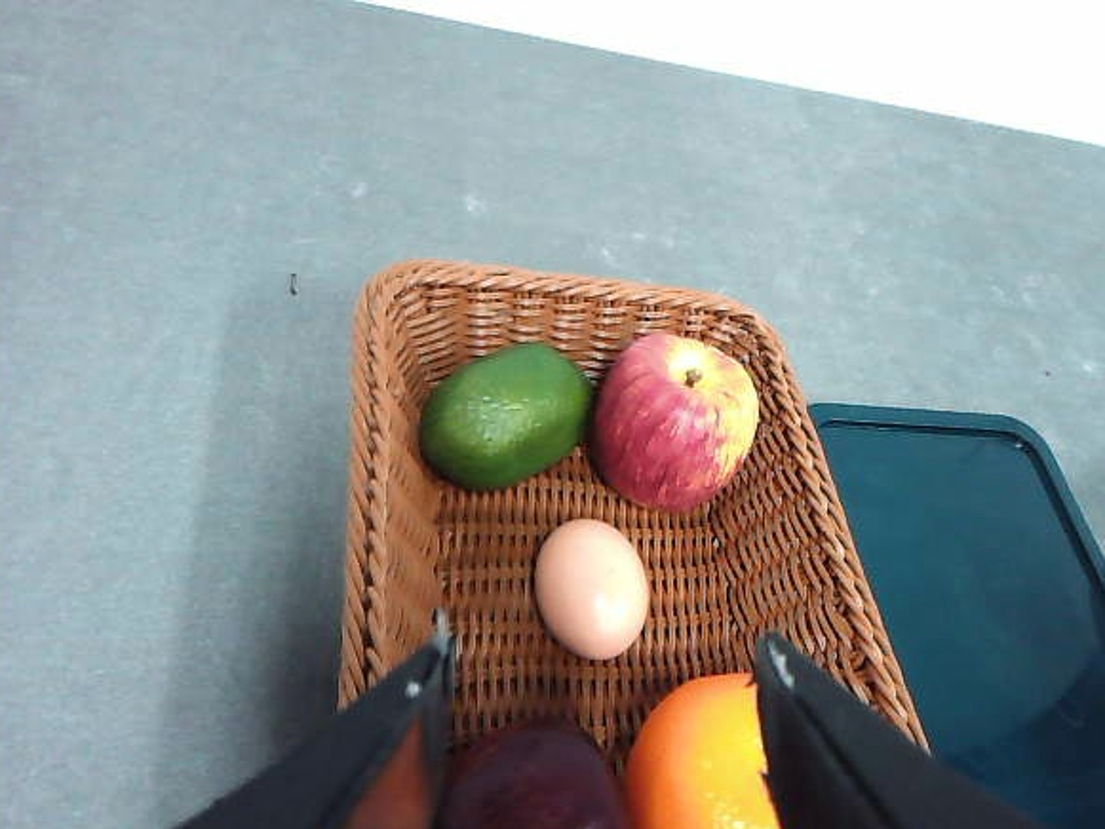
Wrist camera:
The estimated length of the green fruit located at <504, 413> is 0.08 metres.
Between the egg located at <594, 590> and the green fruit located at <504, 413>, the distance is 0.08 metres.
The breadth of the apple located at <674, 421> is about 0.07 metres.
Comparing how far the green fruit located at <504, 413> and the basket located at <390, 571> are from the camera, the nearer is the basket.
